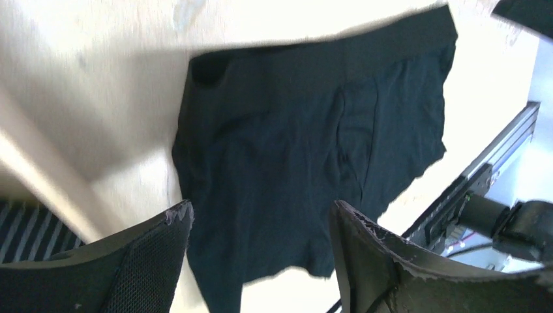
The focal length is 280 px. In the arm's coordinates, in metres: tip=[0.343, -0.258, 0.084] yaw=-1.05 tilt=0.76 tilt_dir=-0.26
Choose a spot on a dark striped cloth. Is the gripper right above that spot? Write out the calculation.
Dark striped cloth: at (37, 237)
Where the gripper would land: (219, 171)
Gap right in the image ≈ -0.105 m
Gap up in the image ≈ -0.018 m
Image right, in the arm's axes = (cos(yaw), sin(yaw)) = (cos(-1.05), sin(-1.05)) = (0.498, -0.867)
Image up, in the arm's axes = (-sin(yaw), cos(yaw)) = (0.867, 0.498)
Move = gap right × image right + gap up × image up = -0.105 × (0.498, -0.867) + (-0.018) × (0.867, 0.498) = (-0.068, 0.082) m
Target = tip + move = (0.343, -0.258) + (-0.068, 0.082) = (0.275, -0.176) m
Distance to move = √((-0.068)² + 0.082²) = 0.107 m
Lined up (within 0.02 m)? 0.107 ≥ 0.02, so no
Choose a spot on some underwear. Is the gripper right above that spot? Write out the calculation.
Underwear: at (312, 117)
Where the gripper would land: (219, 171)
Gap right in the image ≈ 0.081 m
Gap up in the image ≈ 0.031 m
Image right, in the arm's axes = (cos(yaw), sin(yaw)) = (cos(-1.05), sin(-1.05)) = (0.498, -0.867)
Image up, in the arm's axes = (-sin(yaw), cos(yaw)) = (0.867, 0.498)
Move = gap right × image right + gap up × image up = 0.081 × (0.498, -0.867) + 0.031 × (0.867, 0.498) = (0.067, -0.055) m
Target = tip + move = (0.343, -0.258) + (0.067, -0.055) = (0.410, -0.313) m
Distance to move = √(0.067² + (-0.055)²) = 0.087 m
Lined up (within 0.02 m)? 0.087 ≥ 0.02, so no
